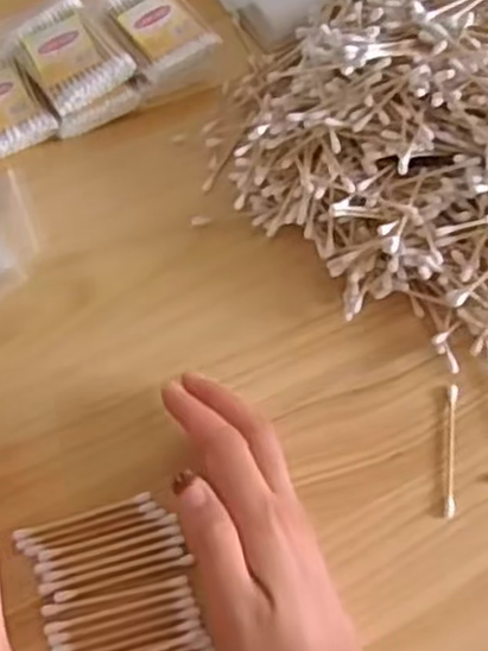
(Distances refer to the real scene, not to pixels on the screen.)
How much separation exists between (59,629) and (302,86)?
322mm

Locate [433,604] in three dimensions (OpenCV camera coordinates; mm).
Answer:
(92, 133, 460)

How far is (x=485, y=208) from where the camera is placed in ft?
1.64

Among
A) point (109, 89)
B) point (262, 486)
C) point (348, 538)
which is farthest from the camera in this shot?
point (109, 89)

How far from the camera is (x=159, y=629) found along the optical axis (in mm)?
444

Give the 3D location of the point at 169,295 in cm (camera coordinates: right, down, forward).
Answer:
(-4.5, -2.0, 52.5)

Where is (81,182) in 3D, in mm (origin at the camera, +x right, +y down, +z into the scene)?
(-102, -91, 540)

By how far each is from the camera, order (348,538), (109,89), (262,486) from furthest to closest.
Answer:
(109,89), (348,538), (262,486)

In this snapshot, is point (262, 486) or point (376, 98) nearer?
point (262, 486)

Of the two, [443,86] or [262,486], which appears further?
[443,86]

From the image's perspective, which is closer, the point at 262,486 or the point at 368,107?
the point at 262,486

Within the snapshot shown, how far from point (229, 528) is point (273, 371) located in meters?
0.13

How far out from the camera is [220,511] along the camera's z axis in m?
0.40

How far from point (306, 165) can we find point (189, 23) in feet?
0.44

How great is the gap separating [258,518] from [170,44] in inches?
12.23

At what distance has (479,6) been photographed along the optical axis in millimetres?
518

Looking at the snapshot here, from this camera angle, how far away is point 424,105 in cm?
49.6

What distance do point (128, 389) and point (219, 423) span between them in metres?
0.09

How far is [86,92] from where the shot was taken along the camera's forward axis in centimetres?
53.5

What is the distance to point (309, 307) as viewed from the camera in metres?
0.52

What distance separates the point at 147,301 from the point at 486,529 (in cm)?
22.0

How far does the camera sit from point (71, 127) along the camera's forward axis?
0.55m

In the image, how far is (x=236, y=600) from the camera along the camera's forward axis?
38.0 cm
